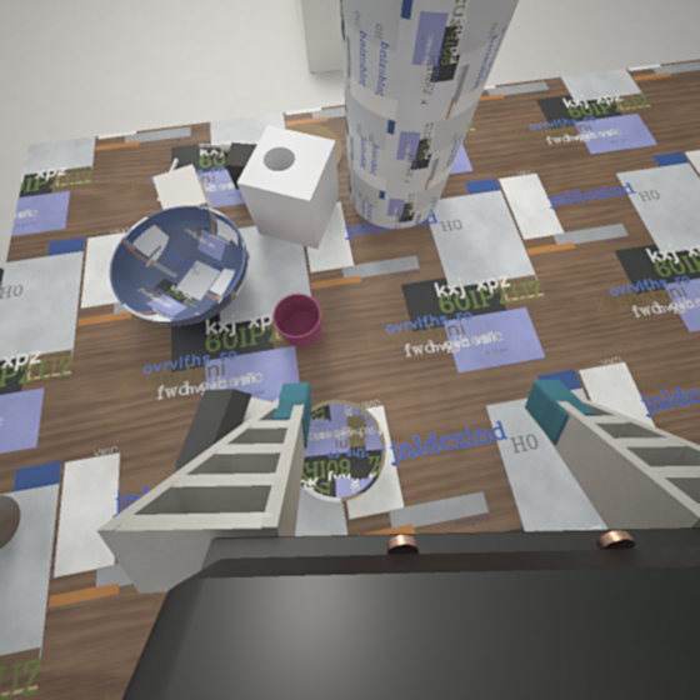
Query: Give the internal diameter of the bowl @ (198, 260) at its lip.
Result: 13.0 cm.
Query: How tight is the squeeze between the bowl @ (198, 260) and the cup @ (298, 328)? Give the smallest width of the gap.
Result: 4.4 cm.
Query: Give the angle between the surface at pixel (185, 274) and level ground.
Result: 0°.
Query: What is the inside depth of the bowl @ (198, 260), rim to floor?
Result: 4.1 cm.
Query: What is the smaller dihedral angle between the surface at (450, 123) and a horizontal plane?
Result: 88°.
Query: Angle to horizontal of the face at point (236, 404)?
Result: 35°.
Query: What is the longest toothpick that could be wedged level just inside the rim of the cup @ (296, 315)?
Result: 4.3 cm.
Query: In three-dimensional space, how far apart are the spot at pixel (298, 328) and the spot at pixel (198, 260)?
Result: 14.7 cm.
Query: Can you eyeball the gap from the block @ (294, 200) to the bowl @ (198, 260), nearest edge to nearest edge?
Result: 2.4 cm.
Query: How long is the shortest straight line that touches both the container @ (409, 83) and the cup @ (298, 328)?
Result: 13.6 cm.
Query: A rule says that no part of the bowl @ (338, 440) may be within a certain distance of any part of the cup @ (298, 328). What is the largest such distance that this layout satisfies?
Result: 6.3 cm.
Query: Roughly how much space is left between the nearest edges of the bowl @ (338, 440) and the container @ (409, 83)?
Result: 21.8 cm.
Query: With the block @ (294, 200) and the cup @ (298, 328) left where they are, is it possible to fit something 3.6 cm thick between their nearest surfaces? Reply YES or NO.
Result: YES.
